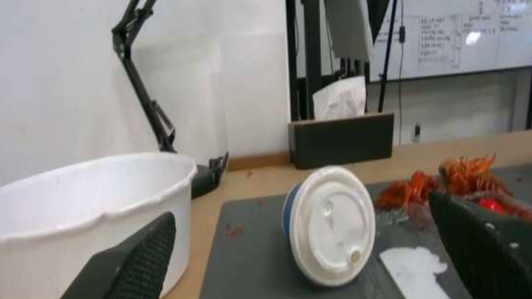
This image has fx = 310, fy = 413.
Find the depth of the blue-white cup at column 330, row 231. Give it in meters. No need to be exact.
about 0.30 m

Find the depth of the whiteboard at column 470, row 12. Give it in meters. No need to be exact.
about 2.44 m

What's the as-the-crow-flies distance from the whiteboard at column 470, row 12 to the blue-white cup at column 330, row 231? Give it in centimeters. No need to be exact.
about 285 cm

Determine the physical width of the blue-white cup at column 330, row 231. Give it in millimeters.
about 90 mm

